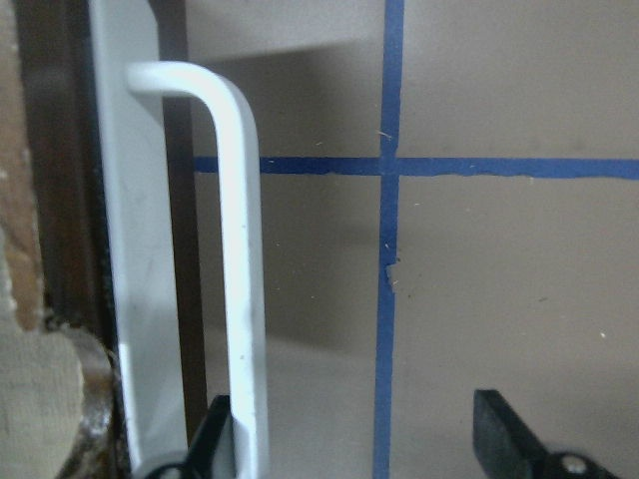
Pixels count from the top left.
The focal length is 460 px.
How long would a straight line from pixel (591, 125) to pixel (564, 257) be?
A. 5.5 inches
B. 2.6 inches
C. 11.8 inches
B
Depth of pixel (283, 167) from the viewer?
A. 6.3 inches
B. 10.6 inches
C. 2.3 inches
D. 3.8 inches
B
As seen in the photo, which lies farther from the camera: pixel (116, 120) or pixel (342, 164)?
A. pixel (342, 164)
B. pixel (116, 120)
A
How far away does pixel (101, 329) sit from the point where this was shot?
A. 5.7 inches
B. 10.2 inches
A
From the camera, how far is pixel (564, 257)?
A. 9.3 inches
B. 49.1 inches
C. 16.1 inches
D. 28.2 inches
A
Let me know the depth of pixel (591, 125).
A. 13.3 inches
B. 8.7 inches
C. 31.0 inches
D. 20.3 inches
B
